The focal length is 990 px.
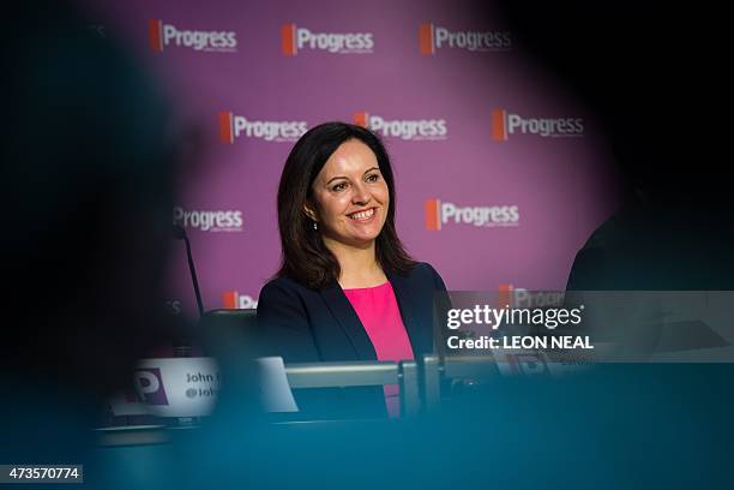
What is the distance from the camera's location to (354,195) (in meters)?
2.30

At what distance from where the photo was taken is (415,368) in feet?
4.58

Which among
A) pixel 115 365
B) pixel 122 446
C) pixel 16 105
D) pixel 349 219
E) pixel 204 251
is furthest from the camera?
pixel 204 251

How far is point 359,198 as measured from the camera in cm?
229

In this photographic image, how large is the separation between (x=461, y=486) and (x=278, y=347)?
103 centimetres

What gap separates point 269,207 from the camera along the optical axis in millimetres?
4691

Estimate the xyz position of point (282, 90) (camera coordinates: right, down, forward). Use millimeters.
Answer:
(-402, -732, 4727)

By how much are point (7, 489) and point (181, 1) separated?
3689 millimetres

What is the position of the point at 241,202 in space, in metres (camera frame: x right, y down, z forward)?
(-0.59, -0.20, 4.68)

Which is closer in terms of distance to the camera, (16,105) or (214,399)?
(214,399)

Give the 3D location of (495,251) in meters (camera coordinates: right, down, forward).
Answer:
(0.62, 0.03, 4.76)

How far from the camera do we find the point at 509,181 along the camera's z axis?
4.77 m

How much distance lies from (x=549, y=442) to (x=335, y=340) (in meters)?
0.96

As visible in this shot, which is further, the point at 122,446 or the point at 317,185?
the point at 317,185

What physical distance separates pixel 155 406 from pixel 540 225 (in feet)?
11.6

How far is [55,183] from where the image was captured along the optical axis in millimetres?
3178

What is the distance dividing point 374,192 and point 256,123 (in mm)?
2476

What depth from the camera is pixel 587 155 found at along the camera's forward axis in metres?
4.82

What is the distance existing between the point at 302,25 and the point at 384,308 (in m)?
2.79

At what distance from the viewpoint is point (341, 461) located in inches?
49.6

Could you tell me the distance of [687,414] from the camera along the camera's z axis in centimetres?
122

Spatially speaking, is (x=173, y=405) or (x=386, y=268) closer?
(x=173, y=405)

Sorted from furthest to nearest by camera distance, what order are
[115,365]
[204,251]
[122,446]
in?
[204,251]
[115,365]
[122,446]
